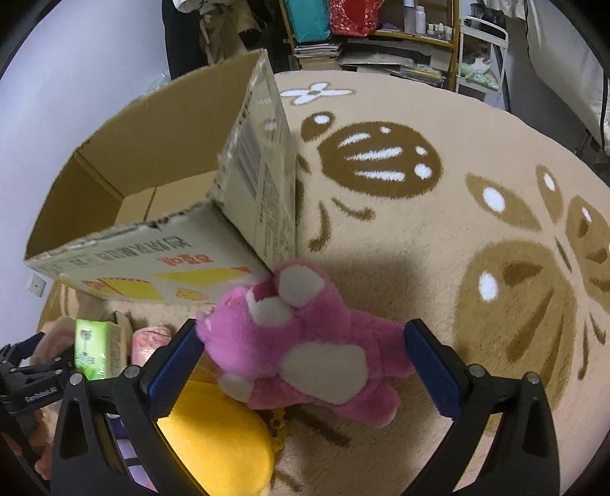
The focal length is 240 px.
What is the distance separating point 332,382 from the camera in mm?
94

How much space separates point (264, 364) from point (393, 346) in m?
0.061

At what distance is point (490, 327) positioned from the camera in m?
0.119

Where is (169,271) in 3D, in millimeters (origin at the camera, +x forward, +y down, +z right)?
(98, 8, -64)

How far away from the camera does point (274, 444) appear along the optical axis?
0.101 metres

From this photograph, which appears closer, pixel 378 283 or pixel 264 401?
pixel 264 401

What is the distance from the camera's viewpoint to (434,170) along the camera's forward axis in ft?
0.600

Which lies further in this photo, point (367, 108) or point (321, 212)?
point (367, 108)

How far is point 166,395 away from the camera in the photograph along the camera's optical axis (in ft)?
0.207

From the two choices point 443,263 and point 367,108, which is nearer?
point 443,263

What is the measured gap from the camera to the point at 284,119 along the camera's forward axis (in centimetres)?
16.4

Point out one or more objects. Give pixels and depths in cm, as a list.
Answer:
- pink plush bear (305, 343): 9.8 cm

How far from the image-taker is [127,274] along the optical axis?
10.2 cm

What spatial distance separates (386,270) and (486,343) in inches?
3.63

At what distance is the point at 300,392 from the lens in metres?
0.096

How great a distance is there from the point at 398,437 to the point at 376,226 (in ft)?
0.486

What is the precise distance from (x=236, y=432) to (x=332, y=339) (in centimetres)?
7.5

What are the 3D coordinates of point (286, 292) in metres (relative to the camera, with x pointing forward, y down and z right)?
(0.100, 0.017, -0.008)
